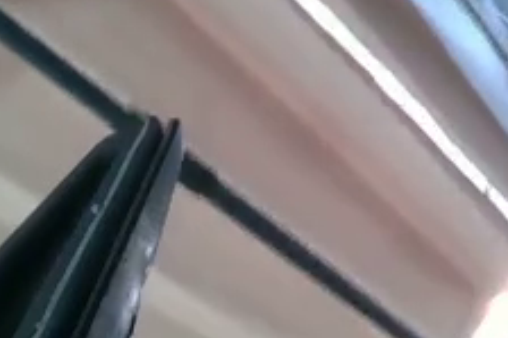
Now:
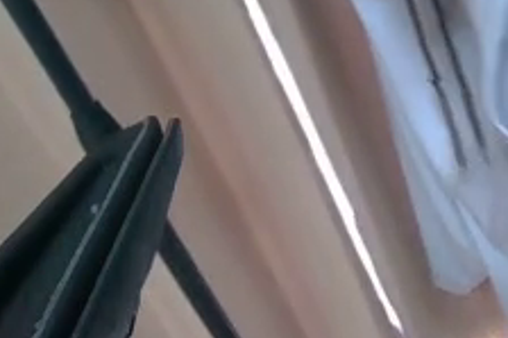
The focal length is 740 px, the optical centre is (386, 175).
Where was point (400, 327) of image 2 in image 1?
out of view
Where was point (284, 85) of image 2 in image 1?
[324, 22]
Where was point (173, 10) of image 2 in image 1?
out of view
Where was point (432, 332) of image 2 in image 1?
out of view
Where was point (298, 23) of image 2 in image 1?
out of view
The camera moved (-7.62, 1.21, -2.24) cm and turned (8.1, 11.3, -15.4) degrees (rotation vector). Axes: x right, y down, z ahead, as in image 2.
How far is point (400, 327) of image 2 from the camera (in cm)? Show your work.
In image 1: out of view, so can't triangulate
Estimated depth ≈ 105.8 cm
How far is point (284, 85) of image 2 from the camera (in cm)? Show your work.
In image 1: (324, 22)
Lens distortion: small
Without the rotation = (324, 22) rotated by (-8.1, -11.3, 15.4) degrees = (207, 94)
Parallax in x = 207 − 284 = -77 px
Pixels from centre = 207 − 386 = -179 px
Depth = (focal length × move right − pixels from centre × move ahead) ÷ parallax = (740 × (-7.62) − (-179) × (-2.24)) ÷ (-77) = (-5638.8 − 400.96) ÷ (-77) = -6039.76 ÷ (-77) = 78.4 cm
